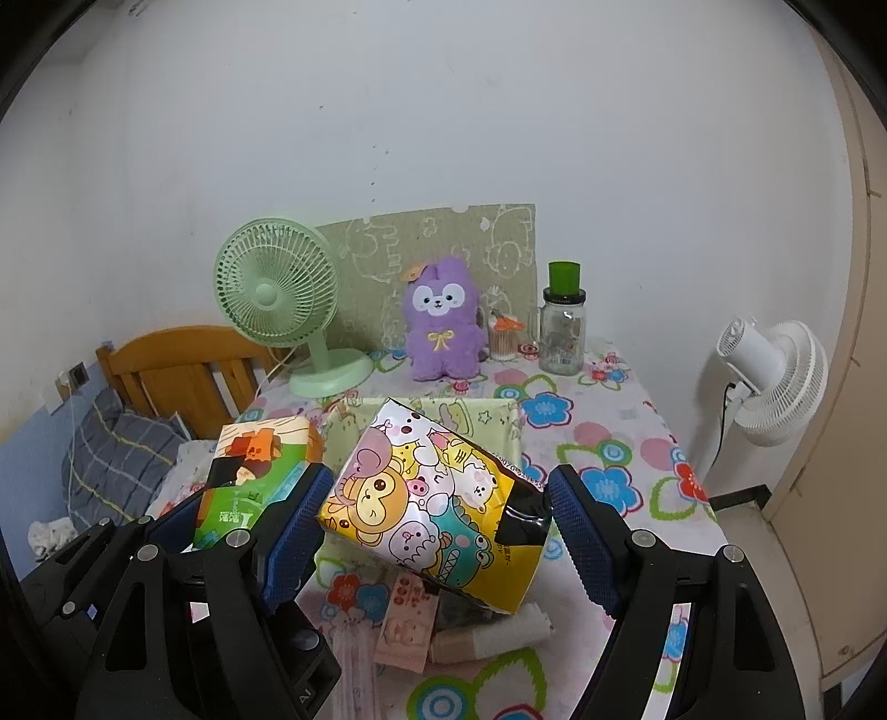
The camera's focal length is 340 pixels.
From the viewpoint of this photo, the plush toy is 56.3 cm away.
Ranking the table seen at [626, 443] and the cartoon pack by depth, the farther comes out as the table.
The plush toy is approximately 12.7 cm in width.
